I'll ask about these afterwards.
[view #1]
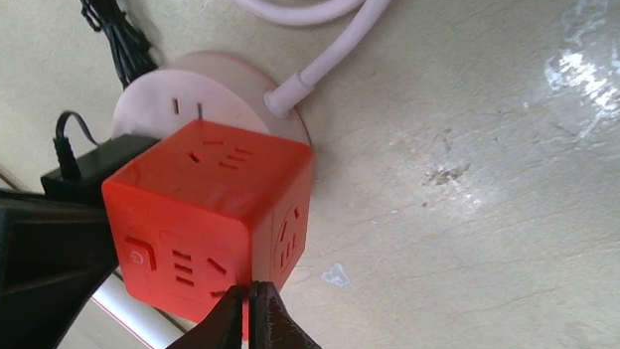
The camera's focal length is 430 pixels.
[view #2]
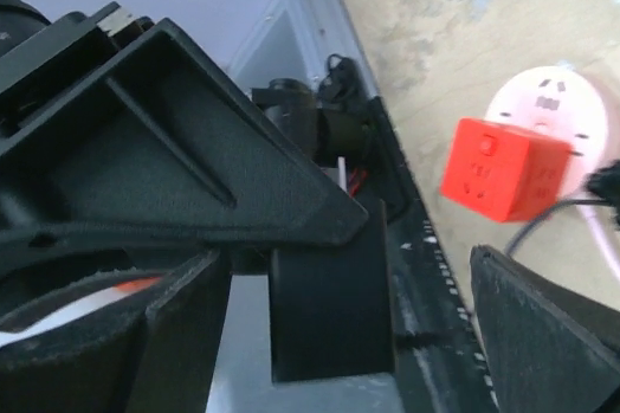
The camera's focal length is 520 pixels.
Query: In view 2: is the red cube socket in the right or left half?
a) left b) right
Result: b)
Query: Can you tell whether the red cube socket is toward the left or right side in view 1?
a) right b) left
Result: b)
